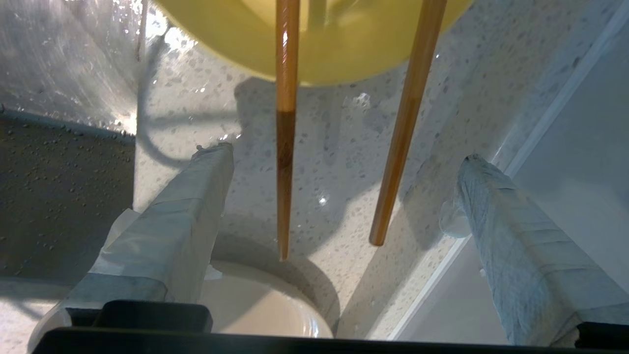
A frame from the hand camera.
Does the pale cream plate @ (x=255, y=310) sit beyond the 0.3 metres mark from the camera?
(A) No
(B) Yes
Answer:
A
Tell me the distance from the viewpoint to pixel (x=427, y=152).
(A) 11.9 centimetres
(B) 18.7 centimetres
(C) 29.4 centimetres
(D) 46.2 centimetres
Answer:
B
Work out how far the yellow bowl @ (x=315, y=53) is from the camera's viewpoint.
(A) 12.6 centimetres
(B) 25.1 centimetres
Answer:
A
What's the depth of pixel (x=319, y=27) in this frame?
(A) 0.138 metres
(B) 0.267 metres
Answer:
A
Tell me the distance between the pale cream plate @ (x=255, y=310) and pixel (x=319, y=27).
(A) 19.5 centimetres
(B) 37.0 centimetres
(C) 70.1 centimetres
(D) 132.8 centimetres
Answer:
A
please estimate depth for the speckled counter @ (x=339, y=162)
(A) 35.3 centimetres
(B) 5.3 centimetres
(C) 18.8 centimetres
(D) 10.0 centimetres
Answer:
C
